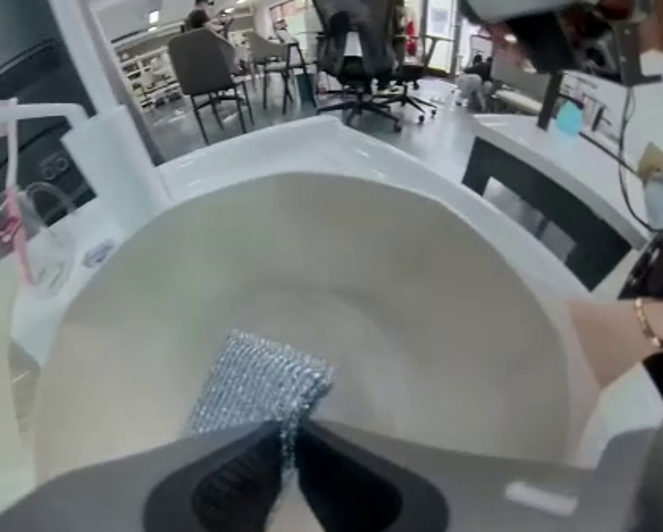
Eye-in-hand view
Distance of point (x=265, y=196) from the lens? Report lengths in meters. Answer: 0.201m from the camera.
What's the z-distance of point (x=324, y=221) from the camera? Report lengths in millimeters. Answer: Point (x=324, y=221) sits about 202mm away.
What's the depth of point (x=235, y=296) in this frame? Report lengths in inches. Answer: Approximately 8.0in.
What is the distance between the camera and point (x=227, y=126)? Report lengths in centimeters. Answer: 196.1cm.
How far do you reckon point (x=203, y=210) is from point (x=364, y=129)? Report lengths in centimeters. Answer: approx 191.2cm
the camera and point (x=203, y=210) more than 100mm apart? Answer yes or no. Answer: Yes
